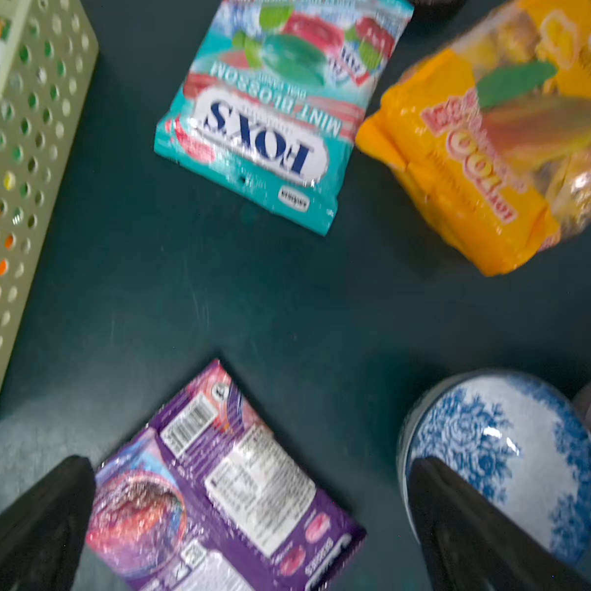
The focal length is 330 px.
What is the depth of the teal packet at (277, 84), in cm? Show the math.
Physical size ~ 12.7 cm
Edge pixels: (197, 54), (363, 117)
Apparent size = sqrt((363 - 197)**2 + (117 - 54)**2) = 178 px
Distance from the camera = focal length * physical size / apparent size = 330 * 12.7 / 178 = 23.5 cm
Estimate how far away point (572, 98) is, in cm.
21.6
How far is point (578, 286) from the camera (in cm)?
26.4
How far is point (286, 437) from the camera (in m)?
0.24
